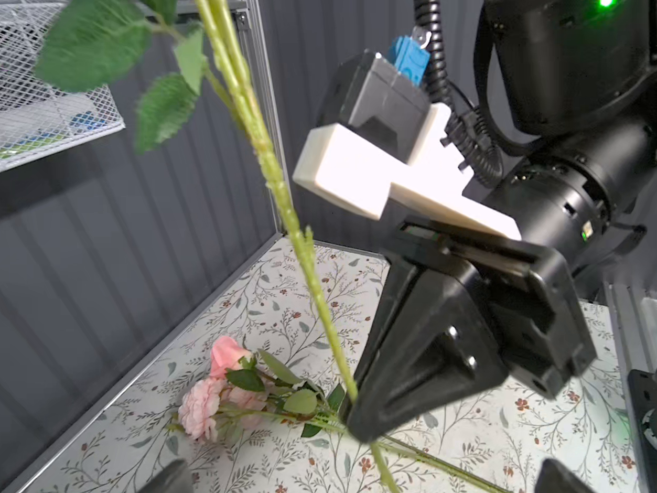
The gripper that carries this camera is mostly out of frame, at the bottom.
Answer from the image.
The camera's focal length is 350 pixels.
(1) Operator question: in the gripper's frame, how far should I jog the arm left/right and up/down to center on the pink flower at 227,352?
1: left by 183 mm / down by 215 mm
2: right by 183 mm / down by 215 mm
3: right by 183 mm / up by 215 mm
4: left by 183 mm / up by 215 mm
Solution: 1
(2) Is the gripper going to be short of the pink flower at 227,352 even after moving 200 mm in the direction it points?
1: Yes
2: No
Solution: 1
